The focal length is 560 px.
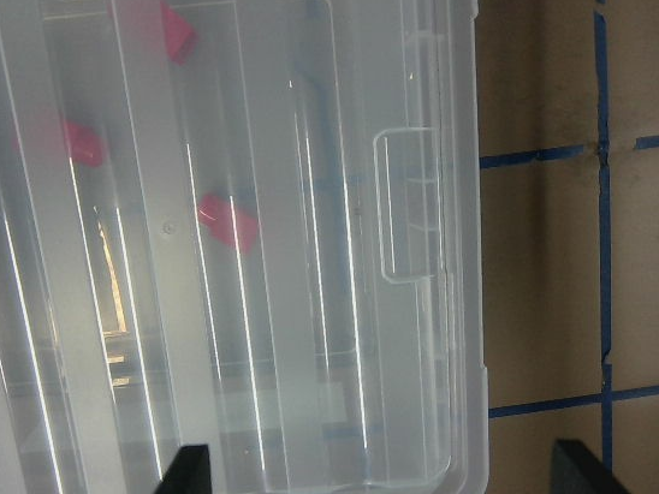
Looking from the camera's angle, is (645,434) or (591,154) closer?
(591,154)

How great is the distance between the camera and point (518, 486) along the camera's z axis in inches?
21.66

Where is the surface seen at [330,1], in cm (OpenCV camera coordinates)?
(0.0, -16.8, 38.2)

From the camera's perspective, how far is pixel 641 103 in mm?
477

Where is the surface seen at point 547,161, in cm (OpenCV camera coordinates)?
(19.2, -7.5, 48.5)

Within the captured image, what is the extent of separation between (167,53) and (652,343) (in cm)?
49.7

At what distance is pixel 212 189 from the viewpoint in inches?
15.92

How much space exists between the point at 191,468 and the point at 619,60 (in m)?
0.488

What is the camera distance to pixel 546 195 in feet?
1.611

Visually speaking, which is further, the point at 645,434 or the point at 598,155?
the point at 645,434

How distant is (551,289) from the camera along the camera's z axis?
50.9 cm

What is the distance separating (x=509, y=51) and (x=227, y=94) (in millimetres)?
240

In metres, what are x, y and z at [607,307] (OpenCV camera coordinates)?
(0.261, 0.056, 0.515)

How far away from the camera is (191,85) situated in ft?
1.290

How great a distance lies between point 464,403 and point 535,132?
0.264 metres

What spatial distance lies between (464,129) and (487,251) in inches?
8.79

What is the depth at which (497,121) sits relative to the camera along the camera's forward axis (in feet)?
1.563

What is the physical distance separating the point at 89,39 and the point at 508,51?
325mm

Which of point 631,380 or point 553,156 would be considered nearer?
point 553,156

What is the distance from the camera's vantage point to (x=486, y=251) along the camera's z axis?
49.9 cm

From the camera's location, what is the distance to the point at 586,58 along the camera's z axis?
18.43 inches
